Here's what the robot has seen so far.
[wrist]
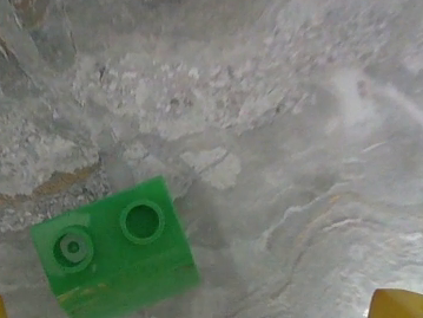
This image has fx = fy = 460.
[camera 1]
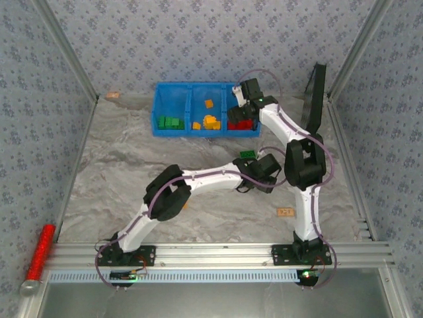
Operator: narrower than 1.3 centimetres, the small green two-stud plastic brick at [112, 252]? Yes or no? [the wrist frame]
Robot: No
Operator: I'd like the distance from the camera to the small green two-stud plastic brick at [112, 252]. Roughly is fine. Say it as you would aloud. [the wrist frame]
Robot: Ten centimetres
